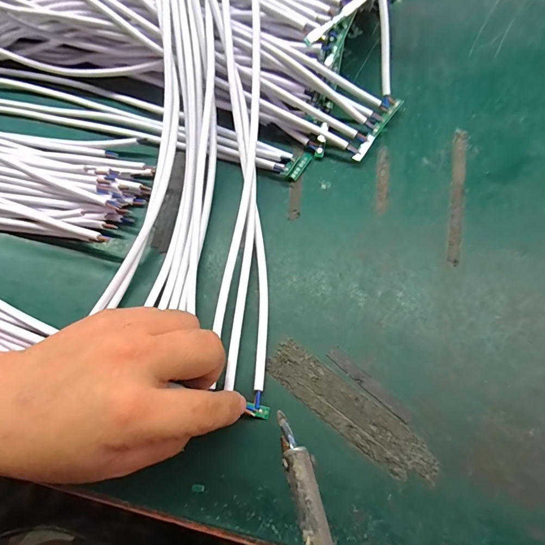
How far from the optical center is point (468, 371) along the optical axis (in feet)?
0.775

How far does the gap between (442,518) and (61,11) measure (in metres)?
0.497

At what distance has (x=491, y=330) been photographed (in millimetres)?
245

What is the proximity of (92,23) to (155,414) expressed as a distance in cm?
34.9

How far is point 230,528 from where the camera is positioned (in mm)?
208

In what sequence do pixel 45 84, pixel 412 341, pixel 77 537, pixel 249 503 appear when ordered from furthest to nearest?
1. pixel 45 84
2. pixel 77 537
3. pixel 412 341
4. pixel 249 503

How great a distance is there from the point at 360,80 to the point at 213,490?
37.5cm

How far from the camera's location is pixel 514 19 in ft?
1.253

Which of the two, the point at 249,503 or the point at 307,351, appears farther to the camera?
the point at 307,351

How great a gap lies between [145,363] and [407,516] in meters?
0.172

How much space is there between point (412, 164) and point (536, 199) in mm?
100

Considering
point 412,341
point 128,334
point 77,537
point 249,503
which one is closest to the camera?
point 128,334

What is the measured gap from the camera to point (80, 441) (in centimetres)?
15.6

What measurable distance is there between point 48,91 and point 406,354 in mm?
428

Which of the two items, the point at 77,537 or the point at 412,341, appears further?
the point at 77,537

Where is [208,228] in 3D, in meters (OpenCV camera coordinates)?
(-0.052, -0.035, 0.289)

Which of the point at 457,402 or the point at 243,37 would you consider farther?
the point at 243,37

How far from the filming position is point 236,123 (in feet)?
0.959

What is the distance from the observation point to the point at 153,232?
293 mm

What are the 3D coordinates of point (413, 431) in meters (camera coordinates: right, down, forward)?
(0.088, 0.099, 0.223)

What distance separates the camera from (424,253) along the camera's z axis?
27.3 cm

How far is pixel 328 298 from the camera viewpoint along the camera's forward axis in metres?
0.261

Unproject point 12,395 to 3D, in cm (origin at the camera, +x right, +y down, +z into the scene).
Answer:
(-12.1, 5.8, 16.8)
